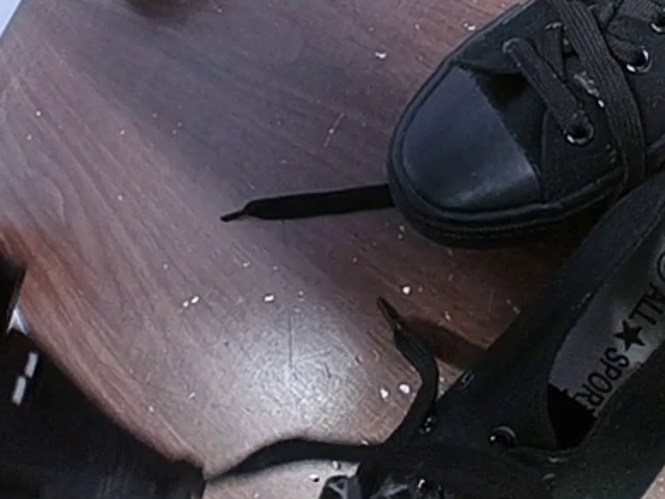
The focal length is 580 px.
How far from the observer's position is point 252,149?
30.9cm

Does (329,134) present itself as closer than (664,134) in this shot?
No

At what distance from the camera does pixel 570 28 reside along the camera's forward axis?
173 millimetres

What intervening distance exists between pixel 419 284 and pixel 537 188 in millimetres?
76

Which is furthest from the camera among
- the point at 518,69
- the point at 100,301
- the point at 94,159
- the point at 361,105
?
the point at 94,159

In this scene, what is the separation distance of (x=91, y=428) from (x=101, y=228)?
24.1 cm

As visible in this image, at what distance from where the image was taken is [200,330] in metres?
0.30

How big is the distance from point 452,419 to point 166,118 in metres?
0.27

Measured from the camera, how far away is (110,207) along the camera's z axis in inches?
14.47

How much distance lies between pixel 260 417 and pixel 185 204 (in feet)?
0.43

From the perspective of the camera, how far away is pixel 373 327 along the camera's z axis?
0.826 ft

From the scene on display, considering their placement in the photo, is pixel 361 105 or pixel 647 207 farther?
pixel 361 105

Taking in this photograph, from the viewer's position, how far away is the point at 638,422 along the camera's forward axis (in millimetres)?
147

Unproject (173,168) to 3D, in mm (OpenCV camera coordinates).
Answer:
(-96, -48, 339)

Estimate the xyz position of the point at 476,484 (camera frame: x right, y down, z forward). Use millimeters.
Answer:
(39, 66, 151)

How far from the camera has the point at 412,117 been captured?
0.21 metres

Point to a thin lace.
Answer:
(298, 453)

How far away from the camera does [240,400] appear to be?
0.925ft
